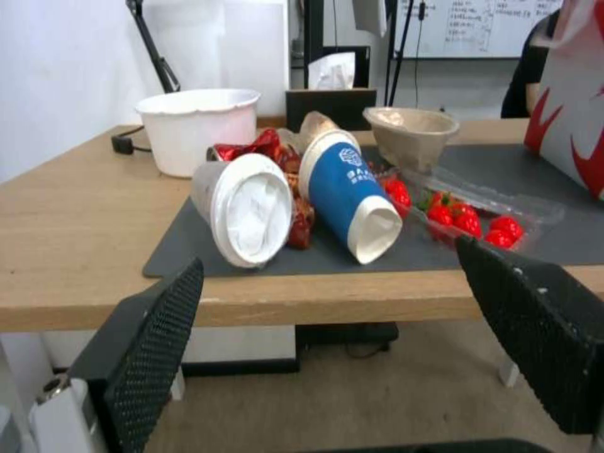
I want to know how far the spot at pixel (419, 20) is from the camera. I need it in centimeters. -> 236
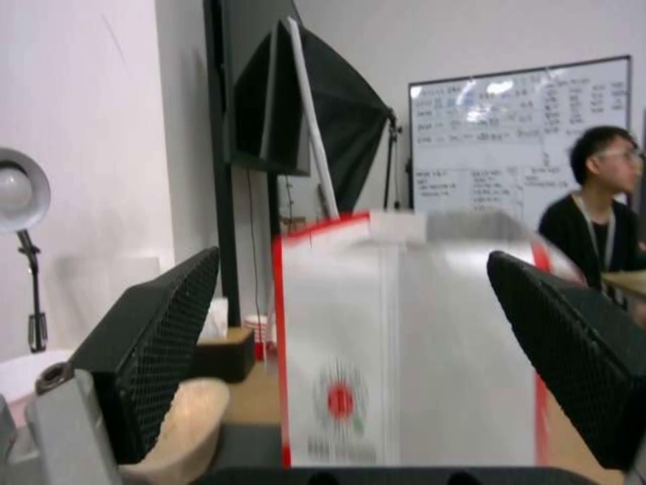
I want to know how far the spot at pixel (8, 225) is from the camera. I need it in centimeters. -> 59
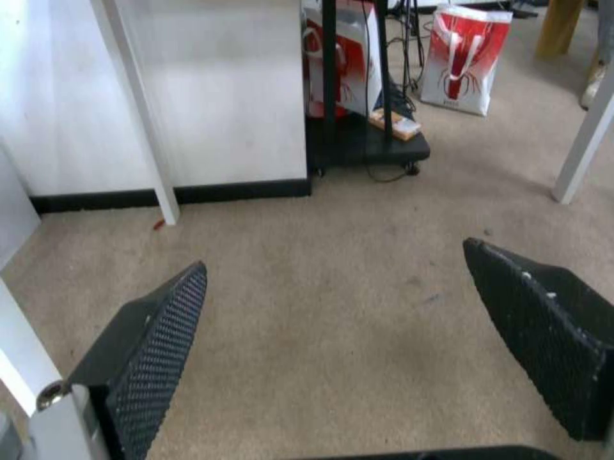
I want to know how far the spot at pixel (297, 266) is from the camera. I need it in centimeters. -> 82
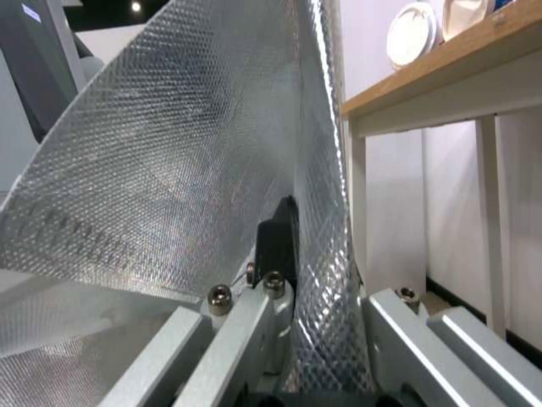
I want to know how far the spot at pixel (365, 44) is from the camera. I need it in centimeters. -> 124
